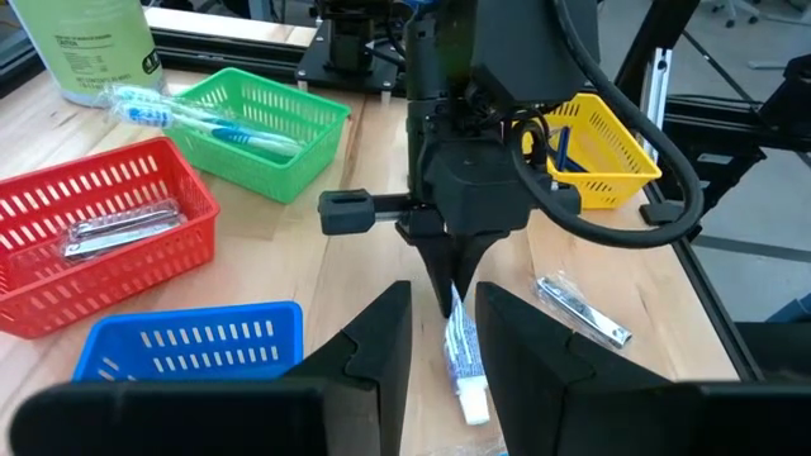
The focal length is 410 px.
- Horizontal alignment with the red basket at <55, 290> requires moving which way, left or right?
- left
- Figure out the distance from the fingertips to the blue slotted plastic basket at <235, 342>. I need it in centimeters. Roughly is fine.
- 19 cm
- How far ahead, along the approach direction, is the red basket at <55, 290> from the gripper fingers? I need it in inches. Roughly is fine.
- 5 in
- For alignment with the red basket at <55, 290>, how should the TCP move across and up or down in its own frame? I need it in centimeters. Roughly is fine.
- left by 23 cm, then down by 6 cm
